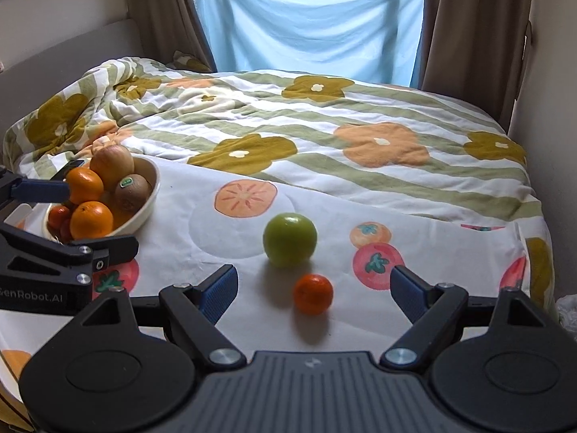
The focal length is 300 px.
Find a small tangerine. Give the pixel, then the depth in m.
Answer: (312,294), 0.25 m
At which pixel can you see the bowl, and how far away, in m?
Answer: (147,205), 0.32 m
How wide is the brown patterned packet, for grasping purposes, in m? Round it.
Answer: brown patterned packet not visible
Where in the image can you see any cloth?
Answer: (243,233)
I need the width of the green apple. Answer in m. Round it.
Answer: 0.05 m
